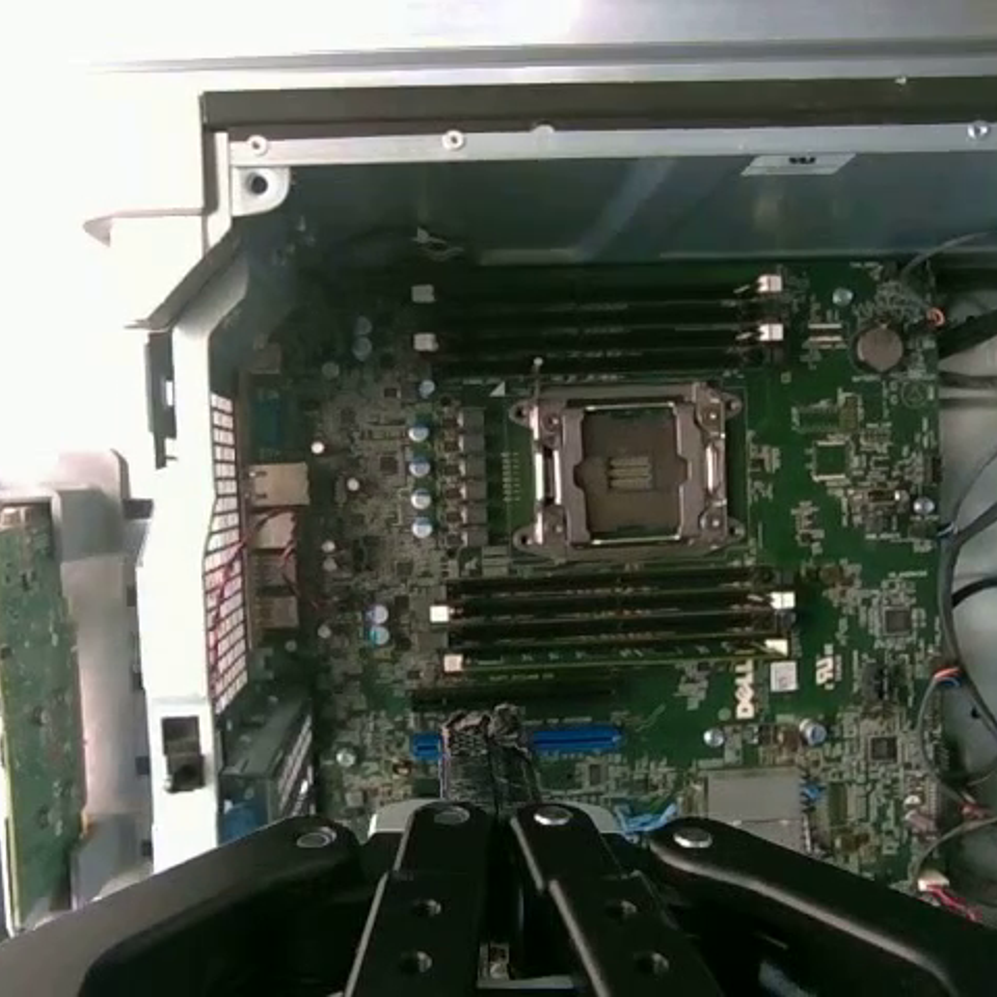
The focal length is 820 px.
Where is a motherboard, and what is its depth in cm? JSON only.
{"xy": [620, 503], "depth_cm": 35.9}
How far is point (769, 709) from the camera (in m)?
0.368
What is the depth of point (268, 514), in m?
0.329
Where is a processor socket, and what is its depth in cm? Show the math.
Position in the image: (628, 457)
Endpoints: (534, 475), (722, 467)
Size in pixels = sqrt((722 - 534)^2 + (475 - 467)^2) = 188 px
Actual size ≈ 8.3 cm
Depth = focal length * actual size / size in pixels = 820 * 8.3 / 188 = 36.2 cm
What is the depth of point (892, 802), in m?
0.372
